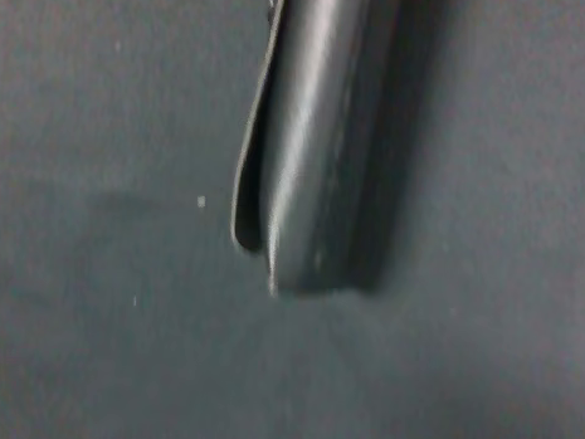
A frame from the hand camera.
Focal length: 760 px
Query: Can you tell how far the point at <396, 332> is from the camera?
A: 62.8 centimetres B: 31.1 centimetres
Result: B: 31.1 centimetres
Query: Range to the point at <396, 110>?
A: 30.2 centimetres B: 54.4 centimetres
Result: A: 30.2 centimetres
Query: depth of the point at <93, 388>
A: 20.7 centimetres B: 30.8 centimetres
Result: B: 30.8 centimetres
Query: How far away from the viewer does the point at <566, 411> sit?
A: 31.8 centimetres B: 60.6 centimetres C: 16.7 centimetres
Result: A: 31.8 centimetres
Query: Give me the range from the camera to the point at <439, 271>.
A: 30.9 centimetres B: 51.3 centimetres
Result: A: 30.9 centimetres
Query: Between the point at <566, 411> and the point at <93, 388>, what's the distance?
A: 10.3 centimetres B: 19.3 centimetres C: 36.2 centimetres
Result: B: 19.3 centimetres
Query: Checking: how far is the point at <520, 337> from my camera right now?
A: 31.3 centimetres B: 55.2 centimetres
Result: A: 31.3 centimetres
